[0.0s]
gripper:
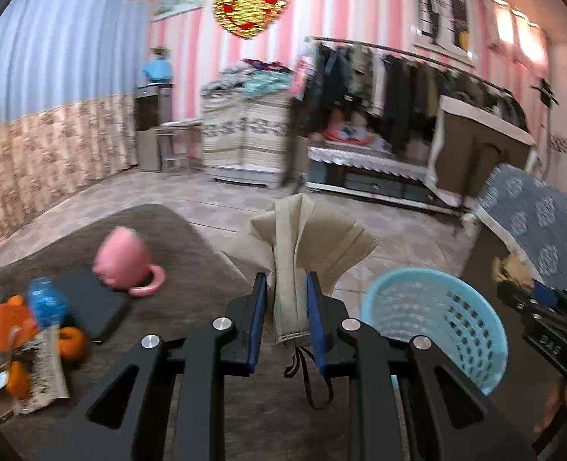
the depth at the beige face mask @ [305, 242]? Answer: 120 mm
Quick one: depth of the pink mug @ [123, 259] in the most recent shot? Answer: 243 mm
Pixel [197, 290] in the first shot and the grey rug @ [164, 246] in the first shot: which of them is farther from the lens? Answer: the grey rug @ [164, 246] in the first shot
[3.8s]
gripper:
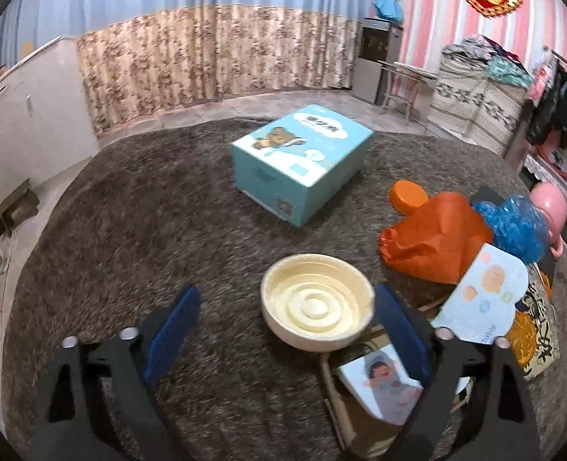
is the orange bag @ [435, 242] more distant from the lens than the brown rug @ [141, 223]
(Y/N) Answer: N
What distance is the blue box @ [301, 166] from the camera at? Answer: 150 mm
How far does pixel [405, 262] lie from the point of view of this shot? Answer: 137 mm
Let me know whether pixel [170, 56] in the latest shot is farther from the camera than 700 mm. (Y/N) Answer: Y
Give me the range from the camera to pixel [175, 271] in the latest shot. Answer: 141 mm
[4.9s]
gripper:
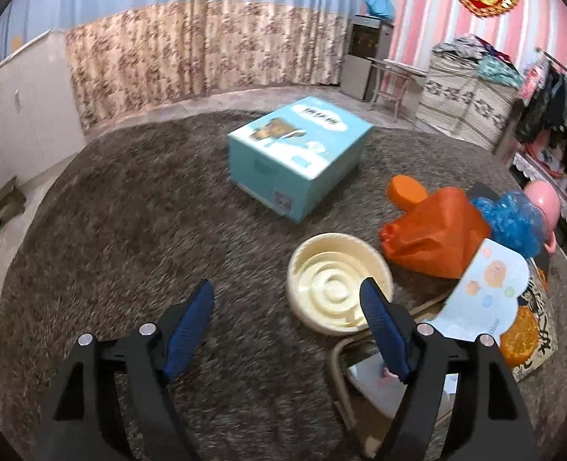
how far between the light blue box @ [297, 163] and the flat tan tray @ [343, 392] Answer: 130 mm
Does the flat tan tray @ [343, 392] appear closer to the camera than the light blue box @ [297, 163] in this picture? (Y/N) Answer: Y
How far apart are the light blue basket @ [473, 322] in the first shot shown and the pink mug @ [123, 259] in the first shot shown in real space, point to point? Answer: 534 mm
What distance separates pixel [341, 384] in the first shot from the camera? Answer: 184 mm
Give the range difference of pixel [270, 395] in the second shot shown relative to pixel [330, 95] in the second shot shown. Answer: -2101 mm
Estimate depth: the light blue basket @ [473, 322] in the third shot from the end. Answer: 280 mm
